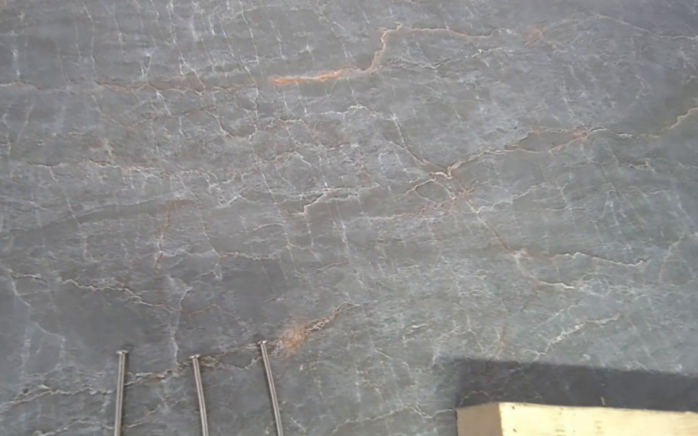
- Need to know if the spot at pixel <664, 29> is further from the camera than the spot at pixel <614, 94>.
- Yep
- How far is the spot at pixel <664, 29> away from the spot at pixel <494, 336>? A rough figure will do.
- The distance separating the spot at pixel <664, 29> and the spot at pixel <494, 336> is roughly 362mm.
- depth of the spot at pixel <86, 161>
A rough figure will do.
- The distance between the lens and the spot at pixel <86, 161> is 229mm.
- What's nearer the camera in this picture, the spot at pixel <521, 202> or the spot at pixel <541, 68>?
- For the spot at pixel <521, 202> versus the spot at pixel <541, 68>, closer to the camera is the spot at pixel <521, 202>.
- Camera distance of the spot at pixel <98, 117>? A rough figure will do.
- The spot at pixel <98, 117> lies at roughly 243mm from the camera.
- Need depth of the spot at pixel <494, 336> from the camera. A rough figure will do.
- From the lens, the spot at pixel <494, 336> is about 253mm away.
